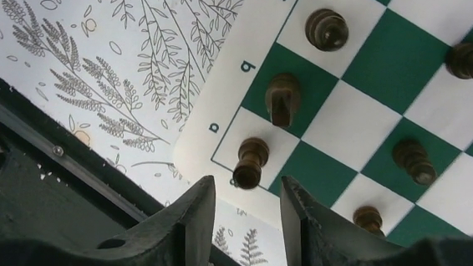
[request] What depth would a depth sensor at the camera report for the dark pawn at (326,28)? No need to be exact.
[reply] It's about 12 cm away.
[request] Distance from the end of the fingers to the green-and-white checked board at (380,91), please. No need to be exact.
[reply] About 8 cm.
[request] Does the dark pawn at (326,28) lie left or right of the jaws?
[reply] The dark pawn at (326,28)? right.
